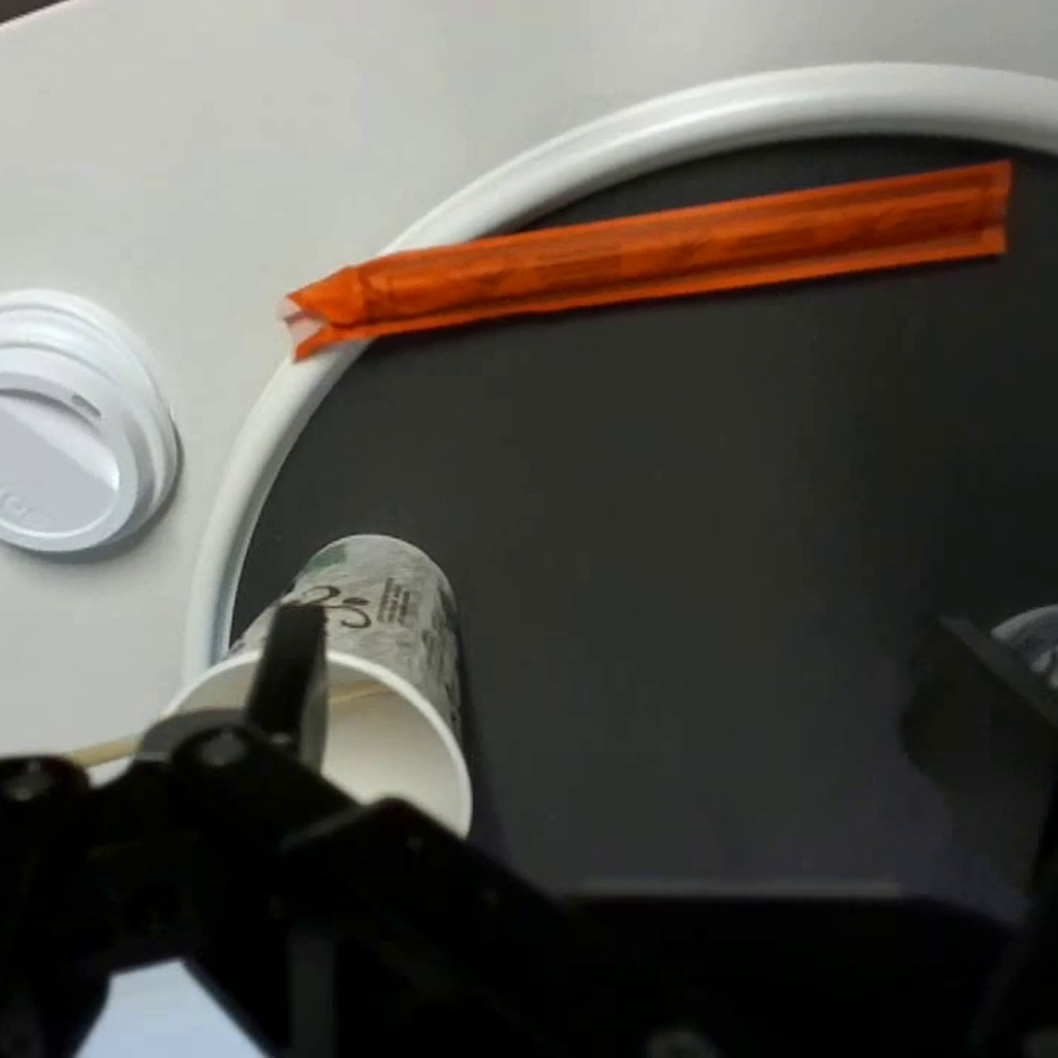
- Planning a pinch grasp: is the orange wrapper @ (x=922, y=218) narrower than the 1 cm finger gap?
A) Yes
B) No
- B) No
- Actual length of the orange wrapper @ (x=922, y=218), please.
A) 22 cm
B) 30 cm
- A) 22 cm
